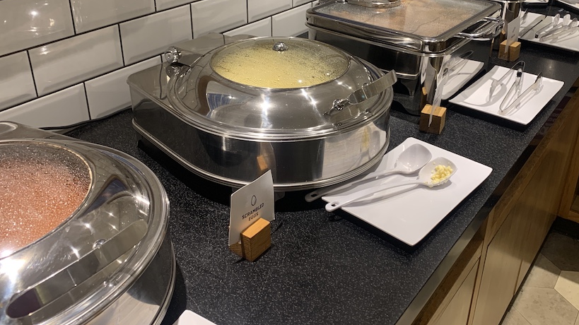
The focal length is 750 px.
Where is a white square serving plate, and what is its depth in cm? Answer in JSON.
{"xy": [416, 200], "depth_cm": 125.8}
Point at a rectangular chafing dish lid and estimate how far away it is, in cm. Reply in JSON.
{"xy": [401, 17], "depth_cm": 163.8}
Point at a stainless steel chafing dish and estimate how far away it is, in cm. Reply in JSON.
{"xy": [264, 109], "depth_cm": 120.2}
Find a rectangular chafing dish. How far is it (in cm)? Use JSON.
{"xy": [405, 32], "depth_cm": 152.9}
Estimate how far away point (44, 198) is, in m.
0.968
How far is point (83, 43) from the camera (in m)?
1.366
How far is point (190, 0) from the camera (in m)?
1.543
